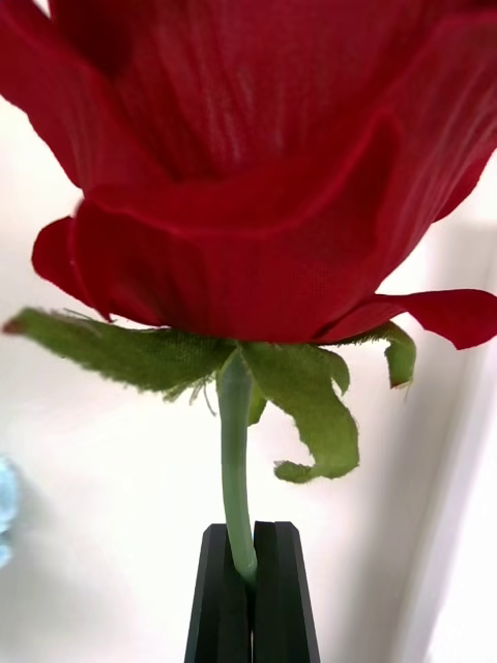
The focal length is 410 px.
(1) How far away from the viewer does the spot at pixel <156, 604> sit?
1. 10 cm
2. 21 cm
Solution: 2
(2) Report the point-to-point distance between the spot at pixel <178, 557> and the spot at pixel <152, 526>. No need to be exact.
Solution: 2 cm
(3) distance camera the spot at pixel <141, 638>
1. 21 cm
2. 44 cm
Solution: 1
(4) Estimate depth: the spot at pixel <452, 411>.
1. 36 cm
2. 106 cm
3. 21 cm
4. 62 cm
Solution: 3
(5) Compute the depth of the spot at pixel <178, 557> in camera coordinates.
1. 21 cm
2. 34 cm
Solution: 1
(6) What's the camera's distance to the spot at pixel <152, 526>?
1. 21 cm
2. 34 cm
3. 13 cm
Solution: 1
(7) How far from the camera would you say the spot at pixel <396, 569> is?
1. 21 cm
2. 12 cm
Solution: 1
